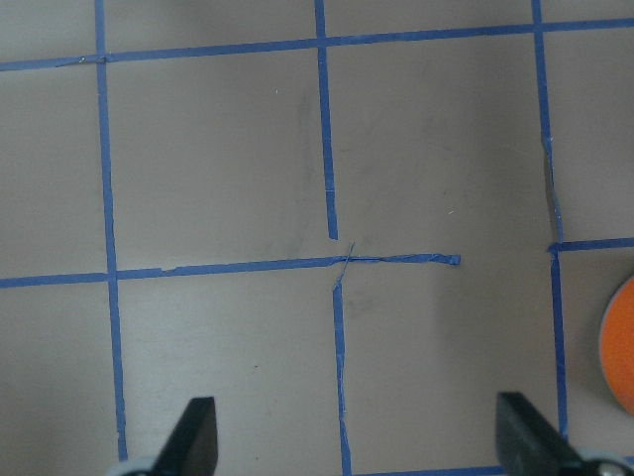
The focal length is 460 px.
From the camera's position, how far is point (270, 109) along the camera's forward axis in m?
0.505

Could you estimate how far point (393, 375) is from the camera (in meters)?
0.504

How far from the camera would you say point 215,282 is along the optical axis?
1.661 ft

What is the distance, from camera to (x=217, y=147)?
506 mm

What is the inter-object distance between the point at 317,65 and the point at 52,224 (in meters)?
0.339

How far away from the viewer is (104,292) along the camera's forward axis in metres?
0.508

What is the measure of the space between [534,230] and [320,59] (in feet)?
0.980

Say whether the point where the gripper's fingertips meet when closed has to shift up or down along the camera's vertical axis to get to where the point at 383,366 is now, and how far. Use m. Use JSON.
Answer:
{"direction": "down", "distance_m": 0.083}

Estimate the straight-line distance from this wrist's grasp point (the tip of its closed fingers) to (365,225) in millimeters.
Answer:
353

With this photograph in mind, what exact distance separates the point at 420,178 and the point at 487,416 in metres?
0.270

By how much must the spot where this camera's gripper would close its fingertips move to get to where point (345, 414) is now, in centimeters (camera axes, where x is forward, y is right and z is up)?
(34.5, 1.7, -13.5)

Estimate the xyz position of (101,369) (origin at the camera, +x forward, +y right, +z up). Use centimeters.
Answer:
(50.9, -24.1, -14.5)

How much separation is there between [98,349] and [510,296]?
456 mm

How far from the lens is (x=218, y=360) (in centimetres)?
50.7

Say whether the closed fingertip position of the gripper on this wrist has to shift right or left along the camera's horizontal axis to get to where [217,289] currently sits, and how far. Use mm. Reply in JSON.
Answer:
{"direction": "left", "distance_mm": 123}

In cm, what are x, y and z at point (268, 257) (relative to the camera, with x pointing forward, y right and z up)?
(50.5, -5.5, -2.1)

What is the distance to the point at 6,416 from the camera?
1.677 ft

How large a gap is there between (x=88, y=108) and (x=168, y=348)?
279 mm

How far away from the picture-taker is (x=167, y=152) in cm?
50.6

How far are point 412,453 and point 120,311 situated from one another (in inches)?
14.04

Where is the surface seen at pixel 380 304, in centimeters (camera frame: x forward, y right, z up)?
(50.4, 6.8, -7.3)

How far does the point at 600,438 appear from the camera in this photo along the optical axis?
501 mm
